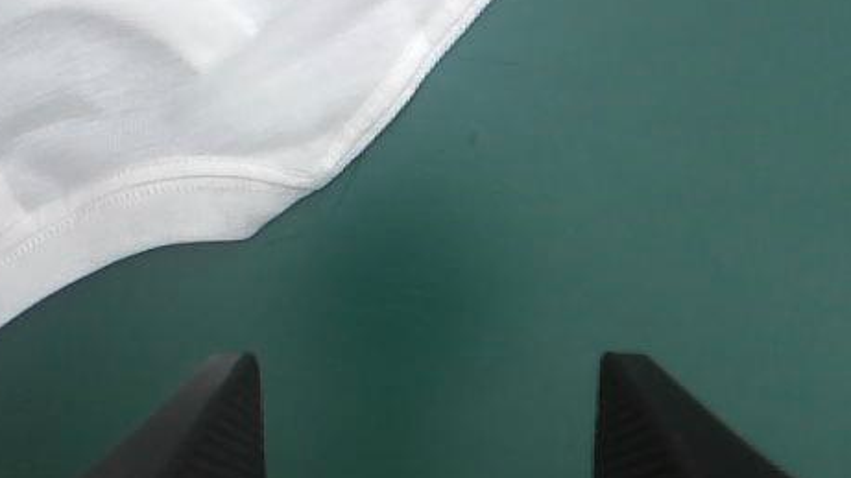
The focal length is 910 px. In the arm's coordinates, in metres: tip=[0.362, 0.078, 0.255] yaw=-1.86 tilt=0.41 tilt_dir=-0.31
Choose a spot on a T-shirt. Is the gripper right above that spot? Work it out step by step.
T-shirt: at (130, 10)
Spot straight below the gripper: (409, 307)
Error right in the picture ≈ -0.087 m
Error up in the picture ≈ 0.089 m
Picture right, in the arm's axes = (cos(yaw), sin(yaw)) = (cos(-1.86), sin(-1.86)) = (-0.285, -0.958)
Picture up, in the arm's axes = (-sin(yaw), cos(yaw)) = (0.958, -0.285)
Move = error right · picture right + error up · picture up = -0.087 · (-0.285, -0.958) + 0.089 · (0.958, -0.285) = (0.110, 0.058) m
Goal = tip + move = (0.362, 0.078) + (0.110, 0.058) = (0.472, 0.136) m
Distance to move = √(0.110² + 0.058²) = 0.124 m
Lined up (within 0.02 m)? 0.124 ≥ 0.02, so no
